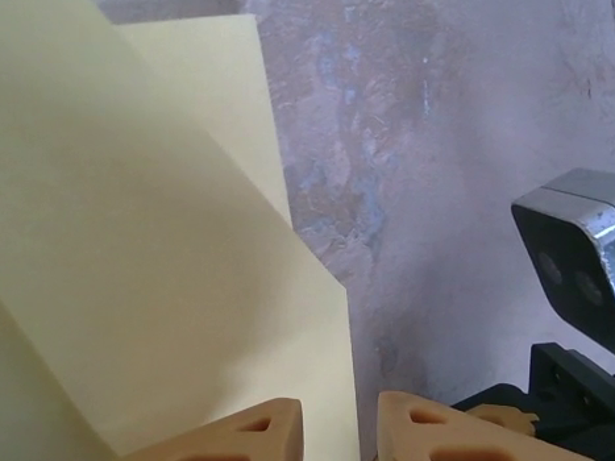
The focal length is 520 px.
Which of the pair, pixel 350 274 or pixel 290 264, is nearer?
pixel 290 264

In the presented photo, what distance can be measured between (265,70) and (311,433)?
8.4 centimetres

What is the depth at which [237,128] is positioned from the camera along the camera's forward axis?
0.102 m

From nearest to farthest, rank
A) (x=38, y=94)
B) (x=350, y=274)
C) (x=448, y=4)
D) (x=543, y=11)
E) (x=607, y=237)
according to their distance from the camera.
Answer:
(x=38, y=94), (x=607, y=237), (x=350, y=274), (x=448, y=4), (x=543, y=11)

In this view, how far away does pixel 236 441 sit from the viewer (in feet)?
0.243

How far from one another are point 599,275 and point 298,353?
0.242 feet

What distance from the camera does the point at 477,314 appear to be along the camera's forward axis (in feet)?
0.648

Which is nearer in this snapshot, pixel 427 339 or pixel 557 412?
pixel 557 412

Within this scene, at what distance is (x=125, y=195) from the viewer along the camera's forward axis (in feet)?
0.277

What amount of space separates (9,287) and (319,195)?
0.069m

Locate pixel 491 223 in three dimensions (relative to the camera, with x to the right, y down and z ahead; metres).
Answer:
(0.073, -0.003, 0.199)

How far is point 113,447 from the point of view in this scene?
0.087 m

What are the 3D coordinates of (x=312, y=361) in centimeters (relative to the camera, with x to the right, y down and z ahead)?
(0.1, 3.1, 12.3)

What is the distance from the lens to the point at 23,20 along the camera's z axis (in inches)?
2.84

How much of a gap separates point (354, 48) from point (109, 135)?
7.0 centimetres

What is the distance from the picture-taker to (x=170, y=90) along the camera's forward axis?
0.294ft

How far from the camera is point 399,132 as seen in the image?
0.477 ft

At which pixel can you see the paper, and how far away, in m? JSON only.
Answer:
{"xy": [113, 245], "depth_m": 0.084}
